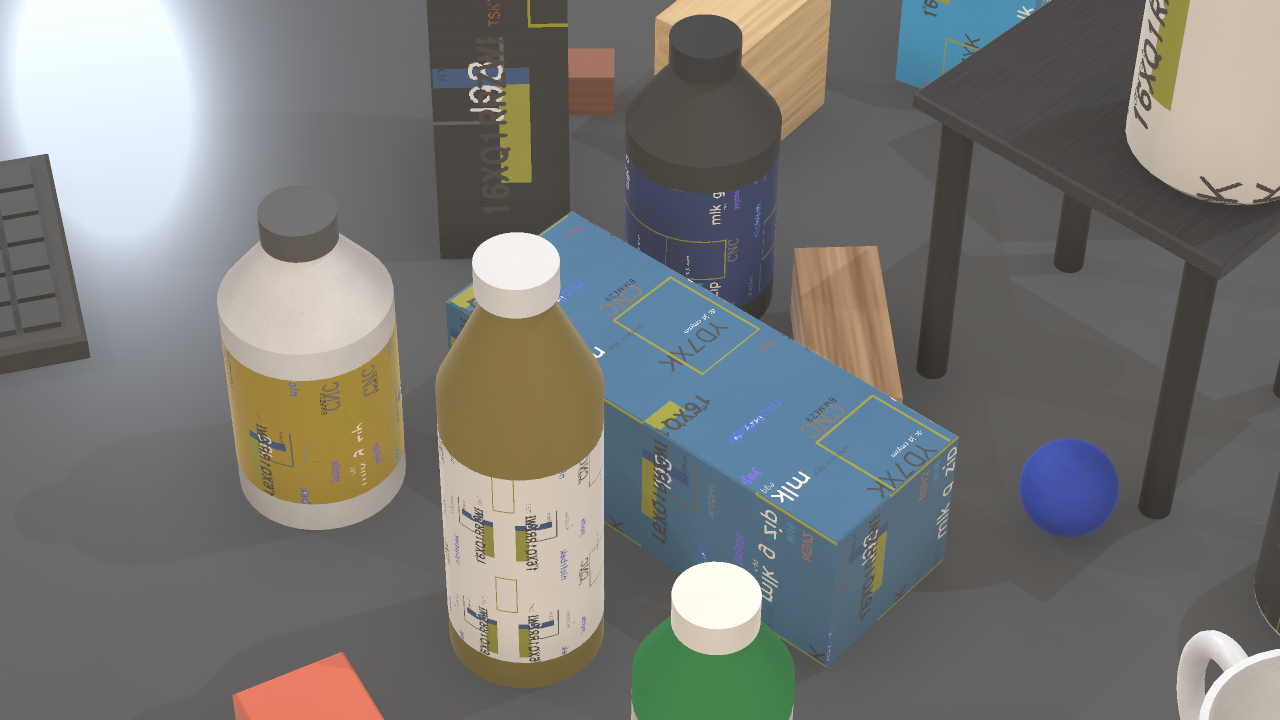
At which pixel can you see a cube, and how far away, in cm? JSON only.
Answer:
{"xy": [591, 81], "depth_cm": 129.3}

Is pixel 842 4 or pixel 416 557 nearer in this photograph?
pixel 416 557

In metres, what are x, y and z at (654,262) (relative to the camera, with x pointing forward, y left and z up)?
(1.123, -0.006, 0.040)

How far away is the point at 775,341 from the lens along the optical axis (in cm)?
108.9

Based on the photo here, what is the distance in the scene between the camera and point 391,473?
3.655 ft

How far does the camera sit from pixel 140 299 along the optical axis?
1.210 m

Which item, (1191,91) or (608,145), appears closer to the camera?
(1191,91)

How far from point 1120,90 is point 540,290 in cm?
28.0

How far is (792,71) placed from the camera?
1.272 meters

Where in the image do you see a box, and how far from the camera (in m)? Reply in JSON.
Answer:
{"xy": [750, 446], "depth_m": 1.046}

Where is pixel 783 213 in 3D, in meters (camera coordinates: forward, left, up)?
(1.256, -0.065, 0.067)

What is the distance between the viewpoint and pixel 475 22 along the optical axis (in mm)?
1142

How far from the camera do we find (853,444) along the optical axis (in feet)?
3.437

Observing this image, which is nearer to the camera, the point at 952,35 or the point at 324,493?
the point at 324,493

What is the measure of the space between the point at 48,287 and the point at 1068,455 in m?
0.441

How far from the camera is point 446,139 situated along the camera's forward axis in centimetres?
118.4

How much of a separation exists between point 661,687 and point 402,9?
53.9 cm

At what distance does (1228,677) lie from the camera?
3.083 feet

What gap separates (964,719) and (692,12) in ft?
1.215
